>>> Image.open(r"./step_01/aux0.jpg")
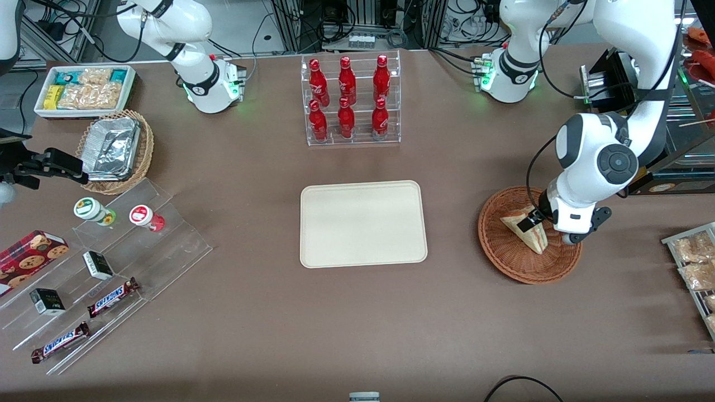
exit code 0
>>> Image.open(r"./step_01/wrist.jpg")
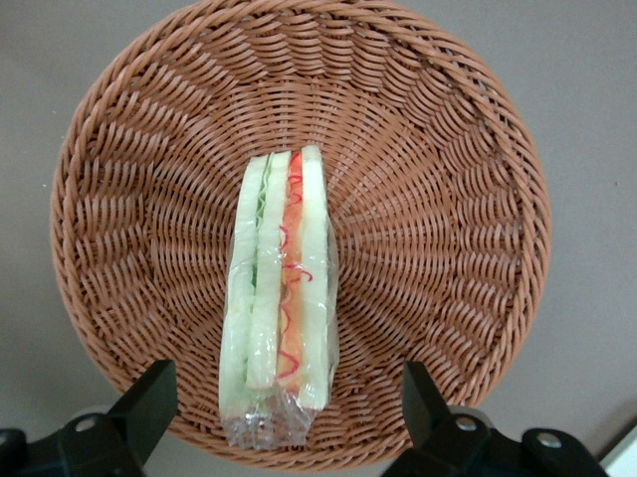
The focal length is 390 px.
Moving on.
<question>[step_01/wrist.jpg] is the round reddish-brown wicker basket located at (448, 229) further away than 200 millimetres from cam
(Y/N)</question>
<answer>Y</answer>
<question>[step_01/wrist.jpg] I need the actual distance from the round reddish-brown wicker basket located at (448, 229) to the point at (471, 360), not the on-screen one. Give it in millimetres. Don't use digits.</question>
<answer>Eighty-five millimetres</answer>
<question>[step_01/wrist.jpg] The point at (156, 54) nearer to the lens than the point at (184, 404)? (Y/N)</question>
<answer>Y</answer>
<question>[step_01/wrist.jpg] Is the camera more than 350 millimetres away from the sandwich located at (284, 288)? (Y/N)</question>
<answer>N</answer>
